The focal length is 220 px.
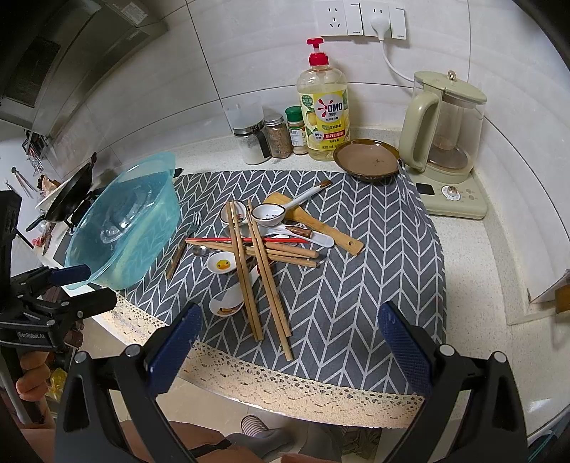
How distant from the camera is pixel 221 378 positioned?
0.773ft

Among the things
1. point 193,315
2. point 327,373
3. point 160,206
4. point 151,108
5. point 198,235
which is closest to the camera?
point 193,315

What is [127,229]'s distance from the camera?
444 millimetres

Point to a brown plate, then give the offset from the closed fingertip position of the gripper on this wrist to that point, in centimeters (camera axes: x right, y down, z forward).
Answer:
(367, 160), offset (16.0, -20.9, 28.9)

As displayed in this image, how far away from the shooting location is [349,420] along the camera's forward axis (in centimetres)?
18.3

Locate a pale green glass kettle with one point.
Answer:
[446,141]

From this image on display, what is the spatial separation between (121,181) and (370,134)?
0.617 m

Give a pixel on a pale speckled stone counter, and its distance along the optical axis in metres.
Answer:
(473, 256), 0.264 metres

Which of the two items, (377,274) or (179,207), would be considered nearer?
(377,274)

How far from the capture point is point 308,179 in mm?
423

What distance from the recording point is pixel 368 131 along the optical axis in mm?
443

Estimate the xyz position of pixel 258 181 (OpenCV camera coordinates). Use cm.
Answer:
(-6.9, -12.9, 45.0)

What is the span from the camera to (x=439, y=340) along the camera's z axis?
211 mm

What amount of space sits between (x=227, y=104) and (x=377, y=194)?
426 mm

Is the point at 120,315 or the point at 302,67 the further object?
the point at 302,67

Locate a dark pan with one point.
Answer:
(70, 193)

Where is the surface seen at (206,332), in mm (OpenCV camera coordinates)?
(-122, 131, 281)

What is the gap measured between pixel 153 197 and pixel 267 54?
1.499 ft

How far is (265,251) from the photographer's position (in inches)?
12.53

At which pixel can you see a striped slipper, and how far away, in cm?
(255, 425), 73.1 cm

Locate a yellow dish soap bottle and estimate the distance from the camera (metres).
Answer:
[323, 110], 0.355 metres

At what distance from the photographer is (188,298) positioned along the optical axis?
31.7 cm

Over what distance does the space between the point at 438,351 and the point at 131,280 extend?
450 mm
